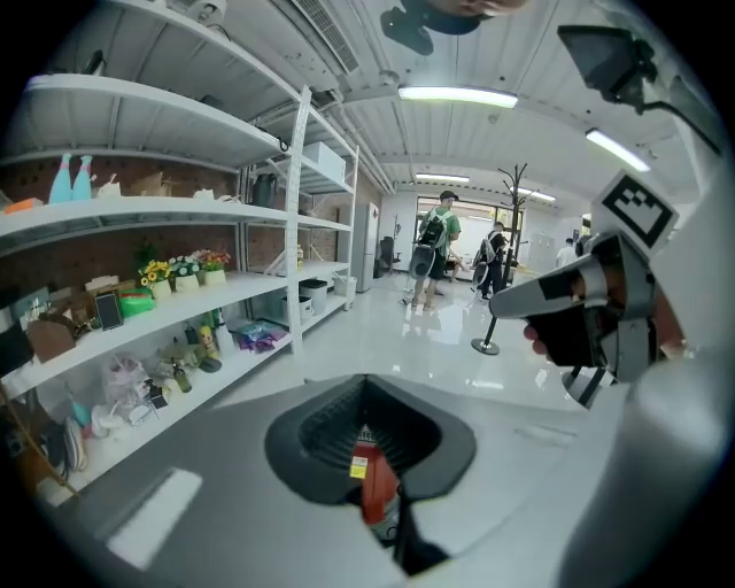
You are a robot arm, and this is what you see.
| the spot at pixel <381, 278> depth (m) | 4.35 |
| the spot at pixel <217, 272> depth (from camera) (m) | 0.80 |
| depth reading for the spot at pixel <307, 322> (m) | 1.37 |
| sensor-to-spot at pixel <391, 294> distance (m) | 3.05 |
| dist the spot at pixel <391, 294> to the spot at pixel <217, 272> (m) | 2.58 |
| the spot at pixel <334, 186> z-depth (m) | 1.59 |
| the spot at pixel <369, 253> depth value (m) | 2.88 |
